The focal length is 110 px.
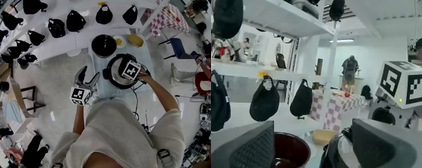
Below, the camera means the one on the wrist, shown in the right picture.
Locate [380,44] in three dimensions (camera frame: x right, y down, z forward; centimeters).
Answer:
(246.5, -145.1, 387.7)

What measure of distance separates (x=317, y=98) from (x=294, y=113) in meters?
0.756

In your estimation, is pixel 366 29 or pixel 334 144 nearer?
pixel 334 144

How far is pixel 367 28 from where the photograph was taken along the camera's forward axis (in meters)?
3.153

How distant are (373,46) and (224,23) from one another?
4.661m

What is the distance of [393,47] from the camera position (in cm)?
361.3

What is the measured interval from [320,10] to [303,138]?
144.2 centimetres

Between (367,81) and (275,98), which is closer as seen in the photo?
(275,98)

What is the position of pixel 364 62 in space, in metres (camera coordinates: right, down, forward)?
(1.882, -0.805, 4.225)

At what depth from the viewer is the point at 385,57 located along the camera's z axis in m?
3.807

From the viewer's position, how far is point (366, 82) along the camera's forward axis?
4.196 m

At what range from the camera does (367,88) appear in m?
4.088

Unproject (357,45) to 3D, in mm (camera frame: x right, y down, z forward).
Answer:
(1683, -1538, 4384)

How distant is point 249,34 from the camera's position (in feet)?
14.840

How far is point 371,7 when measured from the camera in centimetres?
244.5

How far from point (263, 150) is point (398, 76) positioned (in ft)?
0.719

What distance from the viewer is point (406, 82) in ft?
0.541

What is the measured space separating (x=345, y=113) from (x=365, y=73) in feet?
10.516

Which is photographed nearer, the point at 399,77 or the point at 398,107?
the point at 399,77

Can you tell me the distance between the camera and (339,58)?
15.735ft

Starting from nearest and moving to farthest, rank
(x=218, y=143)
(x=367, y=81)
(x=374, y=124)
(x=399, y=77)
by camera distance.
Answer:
(x=218, y=143), (x=374, y=124), (x=399, y=77), (x=367, y=81)

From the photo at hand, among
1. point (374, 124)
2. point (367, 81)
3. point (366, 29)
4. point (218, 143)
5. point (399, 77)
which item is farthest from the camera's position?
point (367, 81)

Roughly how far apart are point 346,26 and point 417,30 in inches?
95.64
